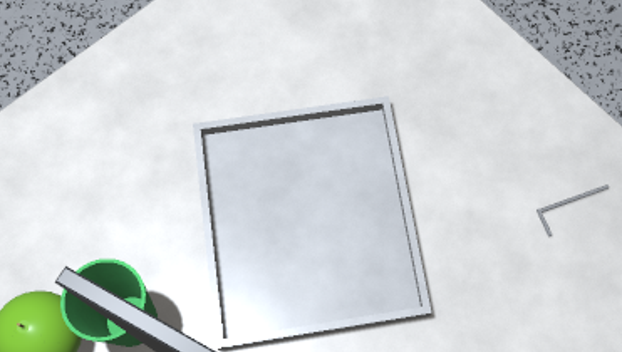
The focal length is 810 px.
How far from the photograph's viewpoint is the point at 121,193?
79.9 cm

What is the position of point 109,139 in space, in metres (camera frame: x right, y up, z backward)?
(-0.200, 0.036, -0.819)

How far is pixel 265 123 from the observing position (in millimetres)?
808

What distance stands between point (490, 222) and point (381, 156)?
0.125 meters

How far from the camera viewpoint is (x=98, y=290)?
13.44 inches

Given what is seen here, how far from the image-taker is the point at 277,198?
2.583 feet

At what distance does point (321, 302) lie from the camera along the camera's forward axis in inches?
29.48

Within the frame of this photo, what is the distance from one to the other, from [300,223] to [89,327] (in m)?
0.212

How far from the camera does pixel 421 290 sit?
73.4 cm

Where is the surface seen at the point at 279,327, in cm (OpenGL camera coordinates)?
(-2.9, -14.0, -74.2)

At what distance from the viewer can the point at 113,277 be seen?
2.325ft

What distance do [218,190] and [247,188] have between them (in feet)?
0.091

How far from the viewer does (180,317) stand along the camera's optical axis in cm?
75.2

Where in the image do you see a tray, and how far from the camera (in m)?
[307, 223], 0.777 m
